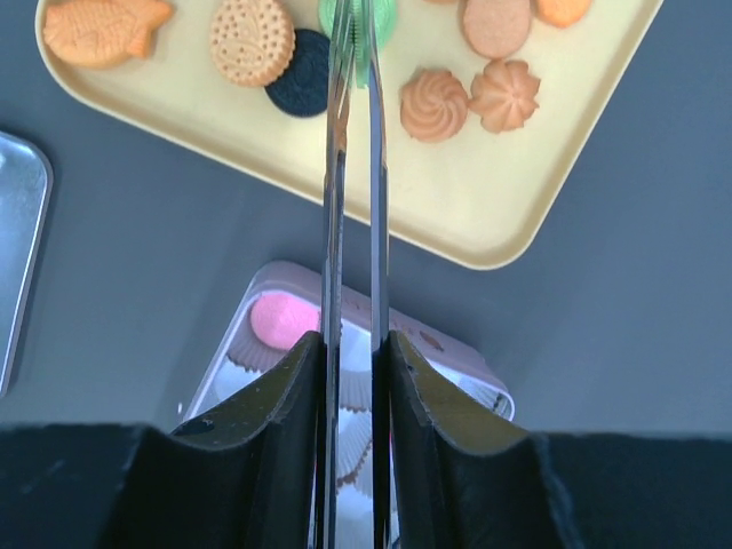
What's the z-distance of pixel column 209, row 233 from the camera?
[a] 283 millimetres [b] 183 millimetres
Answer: a
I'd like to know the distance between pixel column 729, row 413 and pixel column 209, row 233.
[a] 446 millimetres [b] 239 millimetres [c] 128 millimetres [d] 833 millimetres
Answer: a
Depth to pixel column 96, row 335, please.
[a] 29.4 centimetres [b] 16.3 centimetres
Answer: a
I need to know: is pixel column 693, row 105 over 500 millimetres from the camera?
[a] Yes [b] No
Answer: b
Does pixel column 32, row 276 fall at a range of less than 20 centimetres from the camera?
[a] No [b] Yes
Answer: a
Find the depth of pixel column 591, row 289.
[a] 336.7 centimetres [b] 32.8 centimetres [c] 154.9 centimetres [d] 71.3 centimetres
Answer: b
